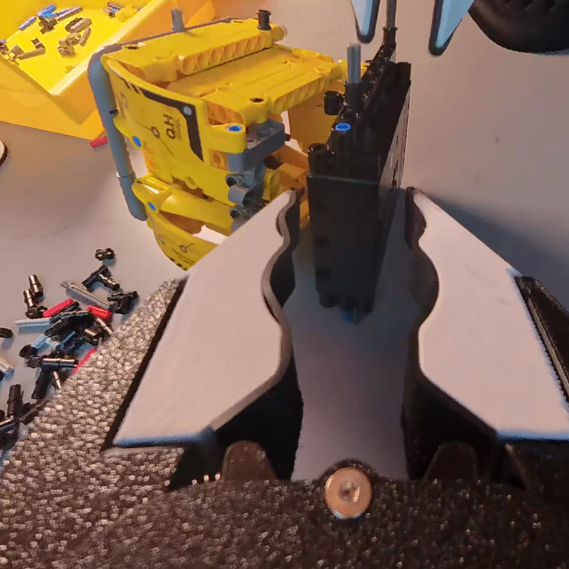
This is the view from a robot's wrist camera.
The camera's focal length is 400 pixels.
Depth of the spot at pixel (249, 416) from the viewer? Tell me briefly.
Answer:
Looks like 7.1 centimeters.
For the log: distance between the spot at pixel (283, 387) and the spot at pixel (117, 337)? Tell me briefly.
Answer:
Straight line: 3.5 centimeters.
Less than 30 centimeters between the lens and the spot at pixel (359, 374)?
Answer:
Yes
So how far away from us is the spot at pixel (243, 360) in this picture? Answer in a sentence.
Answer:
It's roughly 7.9 centimeters from the lens.
